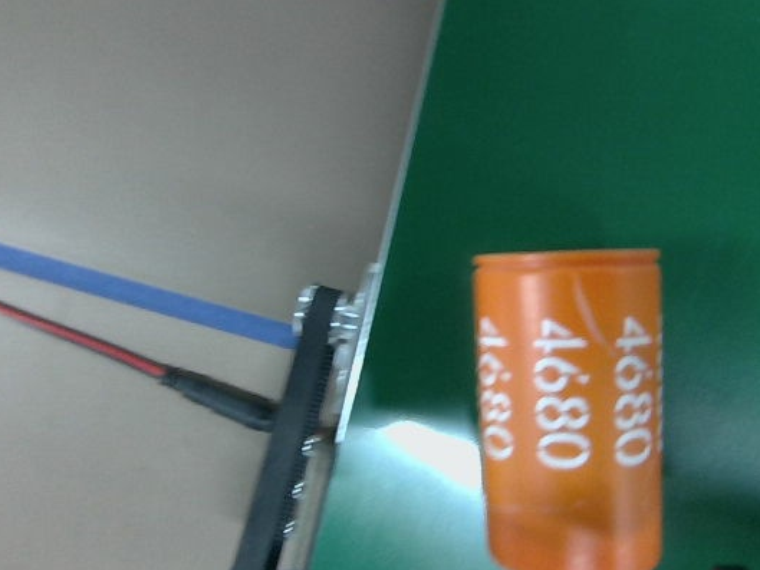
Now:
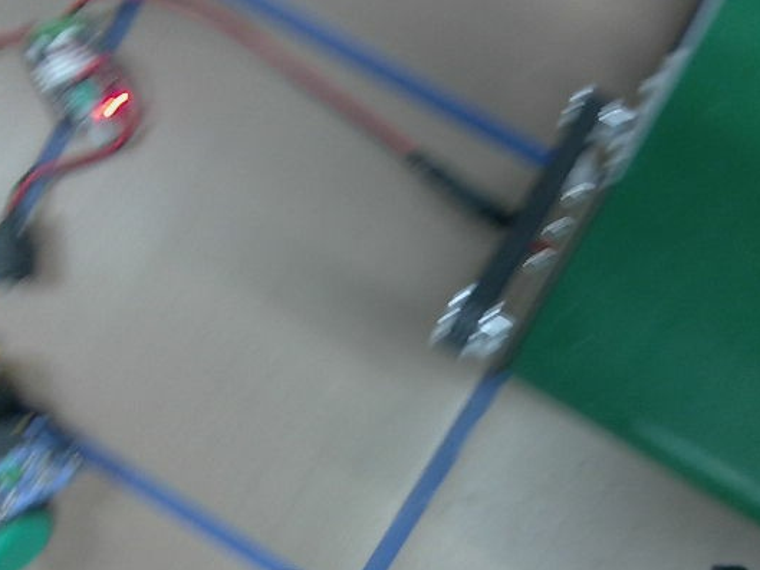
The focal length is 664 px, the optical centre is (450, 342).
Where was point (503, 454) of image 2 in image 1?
out of view
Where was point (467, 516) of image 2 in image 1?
out of view
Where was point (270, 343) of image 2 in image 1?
out of view
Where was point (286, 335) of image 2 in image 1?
out of view
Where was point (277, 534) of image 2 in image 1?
out of view
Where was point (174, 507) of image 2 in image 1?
out of view
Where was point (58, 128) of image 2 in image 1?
out of view
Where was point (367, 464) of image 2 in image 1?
out of view
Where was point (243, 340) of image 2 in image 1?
out of view
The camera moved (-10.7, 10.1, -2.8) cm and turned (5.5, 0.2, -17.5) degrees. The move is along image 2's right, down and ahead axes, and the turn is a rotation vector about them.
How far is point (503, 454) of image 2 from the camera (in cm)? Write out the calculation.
Same point in image 1: out of view, so can't triangulate
Depth by eye ≈ 31.3 cm
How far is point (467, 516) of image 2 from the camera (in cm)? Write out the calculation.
Same point in image 1: out of view, so can't triangulate
Depth by eye ≈ 31.5 cm
